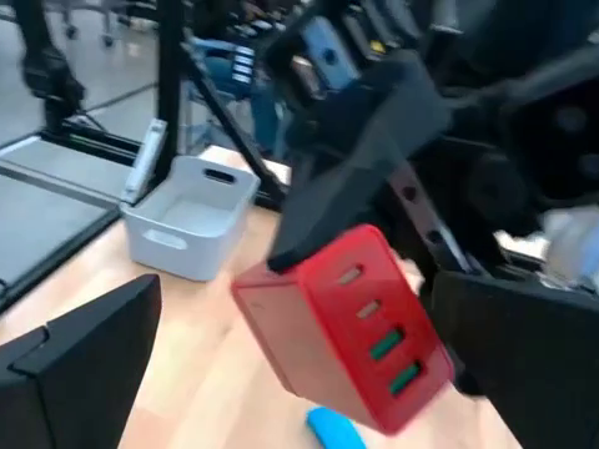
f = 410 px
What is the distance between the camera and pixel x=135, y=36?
Approximately 436.4 centimetres.
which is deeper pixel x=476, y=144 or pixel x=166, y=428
Pixel x=166, y=428.
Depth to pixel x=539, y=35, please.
Approximately 18.7 centimetres.
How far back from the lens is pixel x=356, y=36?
Approximately 16.0 centimetres.
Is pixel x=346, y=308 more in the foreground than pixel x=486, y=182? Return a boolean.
True
